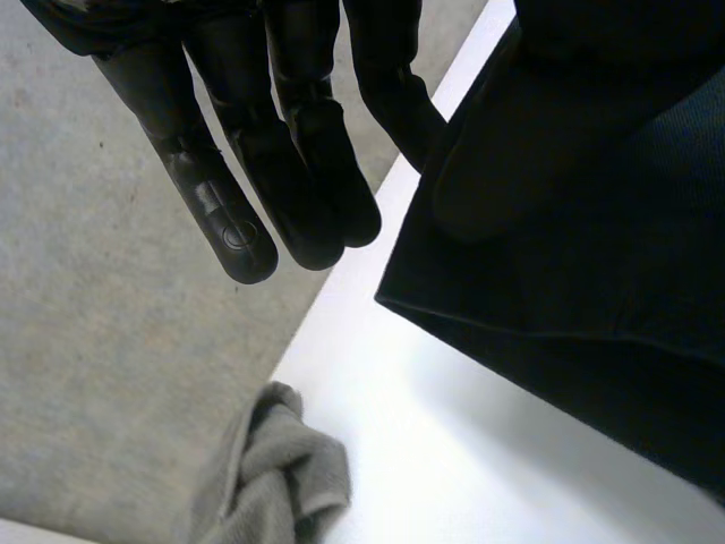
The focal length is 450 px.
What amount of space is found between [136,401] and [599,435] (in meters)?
0.543

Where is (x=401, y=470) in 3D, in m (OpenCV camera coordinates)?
(0.024, 0.122, 0.277)

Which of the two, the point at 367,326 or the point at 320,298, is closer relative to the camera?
the point at 367,326

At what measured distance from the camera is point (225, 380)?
59.3 cm

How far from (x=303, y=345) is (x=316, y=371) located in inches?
3.67

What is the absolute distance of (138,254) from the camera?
538 millimetres

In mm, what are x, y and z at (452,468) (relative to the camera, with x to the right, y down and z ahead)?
(49, 106, 243)

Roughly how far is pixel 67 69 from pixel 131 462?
0.476 metres

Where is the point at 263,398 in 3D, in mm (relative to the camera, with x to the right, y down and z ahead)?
(-101, 124, 448)

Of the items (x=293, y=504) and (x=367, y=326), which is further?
(x=367, y=326)

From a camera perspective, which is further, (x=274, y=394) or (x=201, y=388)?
(x=201, y=388)

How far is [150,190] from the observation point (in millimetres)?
534

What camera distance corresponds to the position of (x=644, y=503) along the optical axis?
0.525 feet

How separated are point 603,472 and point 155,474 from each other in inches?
22.47

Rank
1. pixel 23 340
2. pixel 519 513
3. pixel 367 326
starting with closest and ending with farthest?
pixel 519 513
pixel 367 326
pixel 23 340

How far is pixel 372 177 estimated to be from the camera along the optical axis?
24.90 inches

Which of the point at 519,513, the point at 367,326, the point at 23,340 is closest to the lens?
the point at 519,513

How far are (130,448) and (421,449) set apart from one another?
1.489ft

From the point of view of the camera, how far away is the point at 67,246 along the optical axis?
510 millimetres

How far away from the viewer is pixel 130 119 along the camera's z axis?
1.697 feet

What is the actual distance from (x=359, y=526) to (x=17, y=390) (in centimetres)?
45.9

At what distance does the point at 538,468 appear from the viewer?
20.1 centimetres

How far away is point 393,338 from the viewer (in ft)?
1.225
